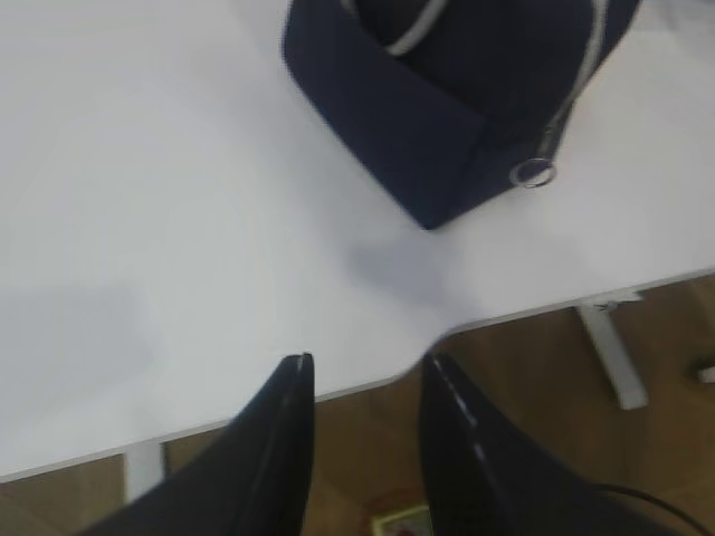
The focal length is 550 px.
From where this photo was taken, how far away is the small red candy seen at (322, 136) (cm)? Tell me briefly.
I can't find the small red candy in this picture.

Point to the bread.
I can't tell, because I don't see any bread.

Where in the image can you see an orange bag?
I can't answer that: there isn't an orange bag in the photo.

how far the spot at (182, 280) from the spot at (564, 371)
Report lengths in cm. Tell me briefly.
106.3 cm or so.

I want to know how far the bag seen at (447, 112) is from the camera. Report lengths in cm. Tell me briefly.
The camera is 34.2 cm from the bag seen at (447, 112).

